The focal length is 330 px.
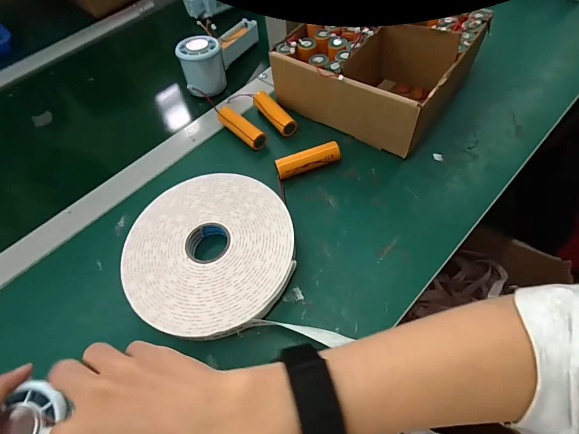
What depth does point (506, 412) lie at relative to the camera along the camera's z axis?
167 millimetres

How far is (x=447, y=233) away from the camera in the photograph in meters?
0.32

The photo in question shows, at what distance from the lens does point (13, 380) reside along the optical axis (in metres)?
0.22

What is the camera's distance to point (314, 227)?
0.34m

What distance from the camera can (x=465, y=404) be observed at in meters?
0.17

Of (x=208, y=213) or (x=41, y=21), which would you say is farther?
(x=41, y=21)

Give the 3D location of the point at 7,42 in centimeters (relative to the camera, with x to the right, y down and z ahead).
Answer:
(-47.5, -29.3, 56.2)

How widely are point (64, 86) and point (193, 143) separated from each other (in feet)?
1.24

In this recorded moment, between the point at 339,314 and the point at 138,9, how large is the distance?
25.26 inches

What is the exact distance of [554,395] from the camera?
0.16m

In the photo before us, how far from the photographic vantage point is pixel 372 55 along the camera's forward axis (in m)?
0.38

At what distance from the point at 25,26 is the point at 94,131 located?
0.23 meters

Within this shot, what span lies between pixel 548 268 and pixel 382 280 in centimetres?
63.6

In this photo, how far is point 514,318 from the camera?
0.586 ft

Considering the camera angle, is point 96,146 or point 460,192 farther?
point 96,146

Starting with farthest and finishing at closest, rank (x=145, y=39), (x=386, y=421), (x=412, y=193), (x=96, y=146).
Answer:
(x=96, y=146) > (x=145, y=39) > (x=412, y=193) > (x=386, y=421)

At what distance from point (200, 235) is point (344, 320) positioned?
0.524 feet

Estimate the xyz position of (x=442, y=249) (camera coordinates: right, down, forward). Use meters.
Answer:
(0.144, 0.031, 0.313)

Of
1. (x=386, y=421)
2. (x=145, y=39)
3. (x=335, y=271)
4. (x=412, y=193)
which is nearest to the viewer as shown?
(x=386, y=421)

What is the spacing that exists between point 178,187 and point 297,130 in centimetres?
15.6

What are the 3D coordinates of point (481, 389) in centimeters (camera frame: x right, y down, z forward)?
(9.6, 8.6, 16.6)

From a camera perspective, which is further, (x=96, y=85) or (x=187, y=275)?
(x=96, y=85)

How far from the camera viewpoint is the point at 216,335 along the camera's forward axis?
27.7 centimetres
